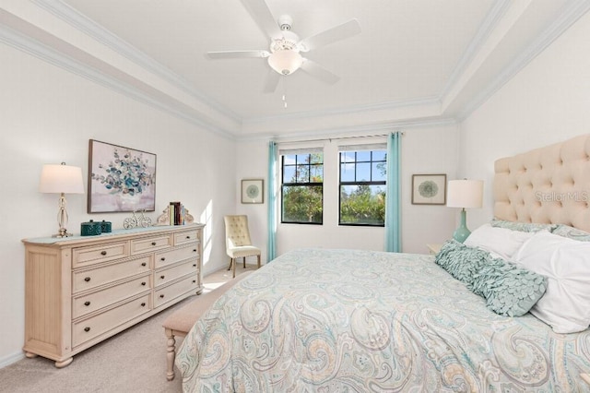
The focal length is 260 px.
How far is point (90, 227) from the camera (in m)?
2.275
